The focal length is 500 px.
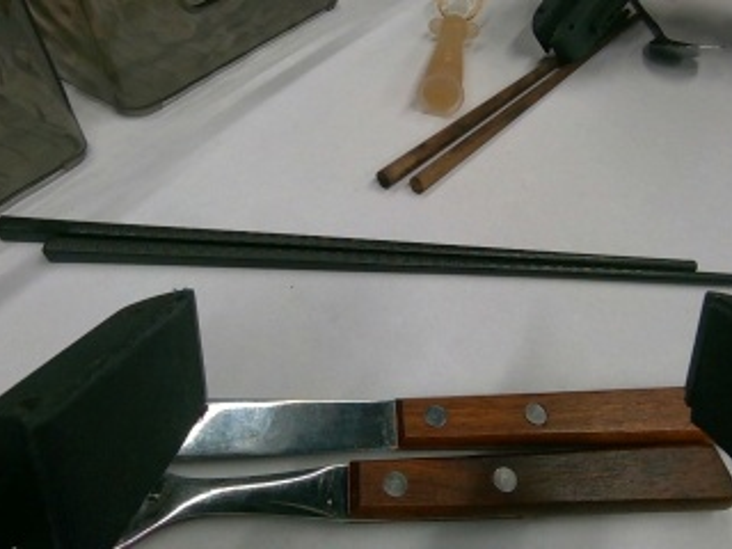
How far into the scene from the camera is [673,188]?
0.209 m

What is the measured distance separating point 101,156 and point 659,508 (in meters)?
0.214

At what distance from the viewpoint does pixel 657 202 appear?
20.2cm

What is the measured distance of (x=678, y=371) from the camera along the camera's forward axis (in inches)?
5.92

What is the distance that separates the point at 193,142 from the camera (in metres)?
0.201

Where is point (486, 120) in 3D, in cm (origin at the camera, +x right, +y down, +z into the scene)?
(5.7, -7.3, 23.0)

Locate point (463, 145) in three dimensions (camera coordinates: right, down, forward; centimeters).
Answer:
(4.2, -5.6, 21.2)

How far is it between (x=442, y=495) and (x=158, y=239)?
0.118 meters

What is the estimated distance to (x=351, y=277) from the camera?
0.165 m

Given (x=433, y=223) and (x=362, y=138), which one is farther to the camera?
(x=362, y=138)

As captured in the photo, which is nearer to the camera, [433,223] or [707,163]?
[433,223]

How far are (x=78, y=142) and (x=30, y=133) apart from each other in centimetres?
1.8

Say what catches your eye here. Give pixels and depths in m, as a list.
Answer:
- wooden-handled knife (419, 422): 0.126 m

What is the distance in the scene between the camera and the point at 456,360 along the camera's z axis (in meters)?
0.148

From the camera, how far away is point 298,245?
16.9cm

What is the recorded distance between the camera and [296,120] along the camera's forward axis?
216 mm

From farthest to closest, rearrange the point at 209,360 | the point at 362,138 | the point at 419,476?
the point at 362,138 → the point at 209,360 → the point at 419,476

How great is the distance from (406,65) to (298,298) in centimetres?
15.4
